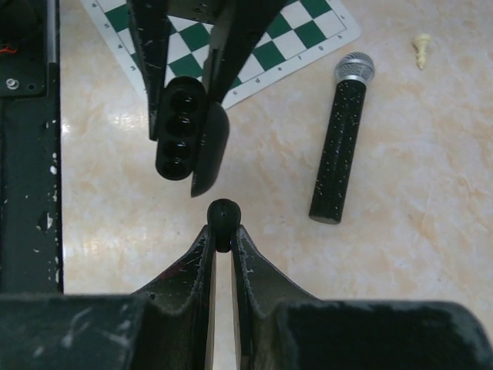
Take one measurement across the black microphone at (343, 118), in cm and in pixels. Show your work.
Actual size ~ 22.4 cm
Edges: (320, 221), (359, 52)
Size in pixels = sqrt((359 - 320)**2 + (221 - 52)**2) = 173 px
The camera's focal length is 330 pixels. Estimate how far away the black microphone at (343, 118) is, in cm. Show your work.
Distance from the camera = focal length * actual size / size in pixels = 330 * 22.4 / 173 = 42.7 cm
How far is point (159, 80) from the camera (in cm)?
17.7
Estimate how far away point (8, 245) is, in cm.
37.6
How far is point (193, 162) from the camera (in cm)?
20.3
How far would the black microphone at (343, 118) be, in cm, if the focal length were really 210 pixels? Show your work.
Distance from the camera = focal length * actual size / size in pixels = 210 * 22.4 / 173 = 27.2 cm
